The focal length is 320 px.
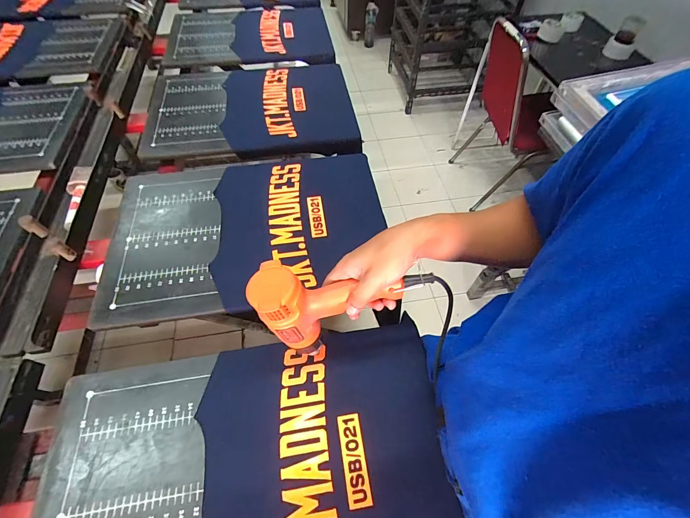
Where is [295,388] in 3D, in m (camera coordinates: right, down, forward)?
(-0.083, 0.215, 0.536)

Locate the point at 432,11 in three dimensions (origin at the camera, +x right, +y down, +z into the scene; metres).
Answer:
(0.609, -1.728, 2.244)

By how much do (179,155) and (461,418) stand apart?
910 millimetres

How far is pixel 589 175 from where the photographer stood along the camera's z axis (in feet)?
0.858

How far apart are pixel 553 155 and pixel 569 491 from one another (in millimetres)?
1937

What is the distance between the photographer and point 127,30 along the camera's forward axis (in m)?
1.186

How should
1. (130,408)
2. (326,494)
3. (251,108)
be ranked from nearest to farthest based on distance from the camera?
(326,494)
(130,408)
(251,108)

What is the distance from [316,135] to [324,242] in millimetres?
406

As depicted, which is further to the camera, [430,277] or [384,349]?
[384,349]

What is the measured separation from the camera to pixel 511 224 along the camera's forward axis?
1.340 ft

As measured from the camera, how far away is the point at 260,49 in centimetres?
122.5

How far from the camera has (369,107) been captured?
268.0cm

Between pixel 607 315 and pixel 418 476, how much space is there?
1.242 ft

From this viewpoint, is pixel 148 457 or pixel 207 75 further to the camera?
pixel 207 75

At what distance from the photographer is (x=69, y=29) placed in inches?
52.06

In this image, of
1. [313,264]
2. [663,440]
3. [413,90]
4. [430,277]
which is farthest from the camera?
[413,90]

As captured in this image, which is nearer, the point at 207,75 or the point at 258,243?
the point at 258,243

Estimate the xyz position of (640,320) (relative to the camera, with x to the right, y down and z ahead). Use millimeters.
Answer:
(186, 38, 203)

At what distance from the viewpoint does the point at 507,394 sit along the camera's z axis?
0.967ft

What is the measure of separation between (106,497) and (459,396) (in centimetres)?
50.9

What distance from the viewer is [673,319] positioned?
0.619 feet

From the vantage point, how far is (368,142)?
7.882 feet

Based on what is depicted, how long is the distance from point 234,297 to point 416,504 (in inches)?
17.74
